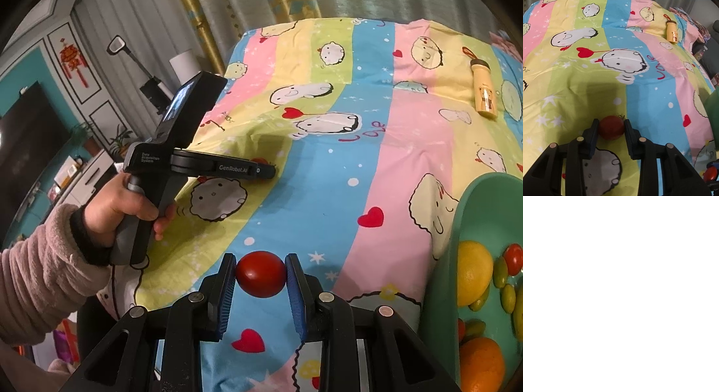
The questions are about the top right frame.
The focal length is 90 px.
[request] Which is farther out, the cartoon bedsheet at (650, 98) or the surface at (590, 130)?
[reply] The cartoon bedsheet at (650, 98).
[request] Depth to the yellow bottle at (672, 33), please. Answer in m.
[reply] 0.357 m.
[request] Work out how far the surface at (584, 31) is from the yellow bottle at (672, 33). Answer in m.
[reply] 0.439 m.
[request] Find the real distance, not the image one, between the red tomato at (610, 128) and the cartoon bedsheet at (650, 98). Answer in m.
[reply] 0.084 m.
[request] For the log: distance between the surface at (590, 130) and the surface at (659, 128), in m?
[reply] 0.112 m.
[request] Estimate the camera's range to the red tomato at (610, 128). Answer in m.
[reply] 0.101 m.
